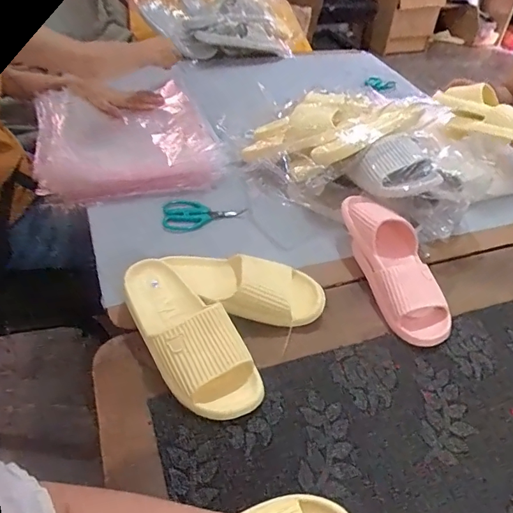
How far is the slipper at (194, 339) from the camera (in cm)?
62.3
